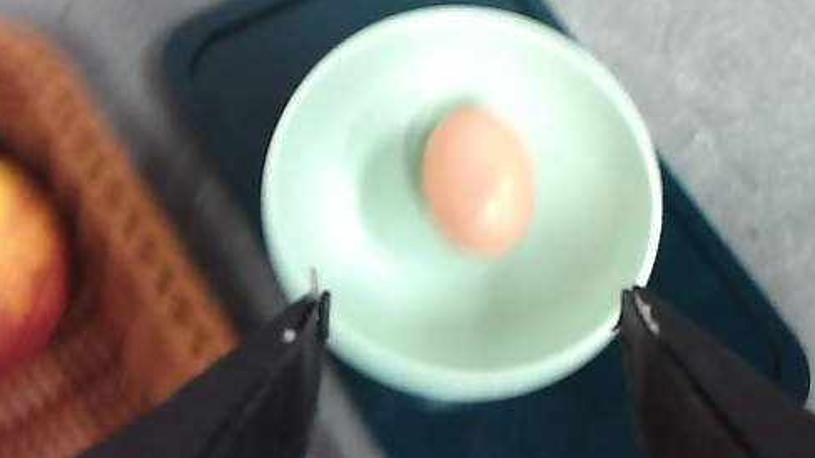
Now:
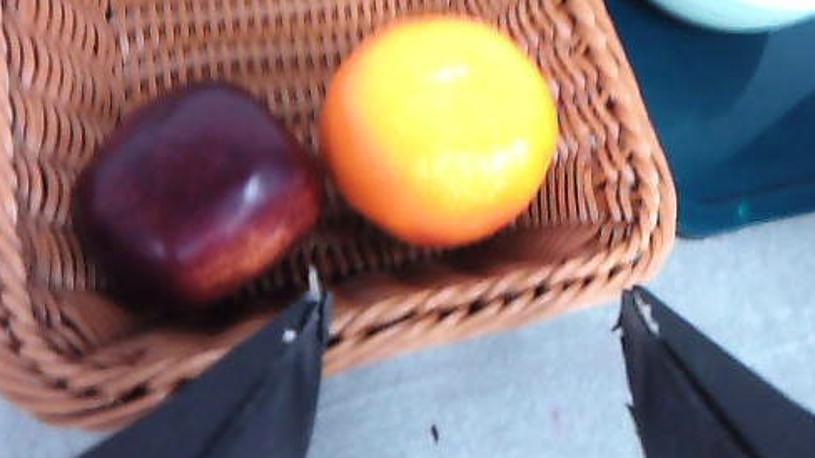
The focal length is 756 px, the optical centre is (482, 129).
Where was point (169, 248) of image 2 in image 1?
out of view
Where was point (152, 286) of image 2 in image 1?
out of view
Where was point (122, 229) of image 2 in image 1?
out of view
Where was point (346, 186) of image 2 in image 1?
out of view
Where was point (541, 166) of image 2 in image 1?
out of view
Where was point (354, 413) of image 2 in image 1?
out of view
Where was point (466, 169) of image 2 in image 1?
out of view
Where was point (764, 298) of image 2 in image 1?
out of view
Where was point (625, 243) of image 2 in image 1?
out of view
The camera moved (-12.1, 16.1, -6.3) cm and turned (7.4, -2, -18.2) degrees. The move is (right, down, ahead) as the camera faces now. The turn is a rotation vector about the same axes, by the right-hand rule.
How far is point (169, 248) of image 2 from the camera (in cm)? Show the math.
In image 1: out of view, so can't triangulate
Depth by eye ≈ 19.9 cm
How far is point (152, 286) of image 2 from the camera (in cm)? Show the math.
In image 1: out of view, so can't triangulate
Depth by eye ≈ 20.4 cm
